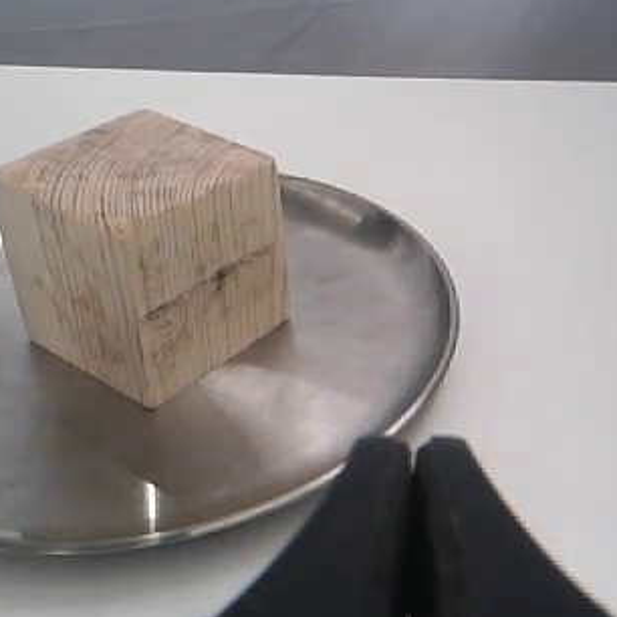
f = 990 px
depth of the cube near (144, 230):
35.7 cm.
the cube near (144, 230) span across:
11.5 cm.
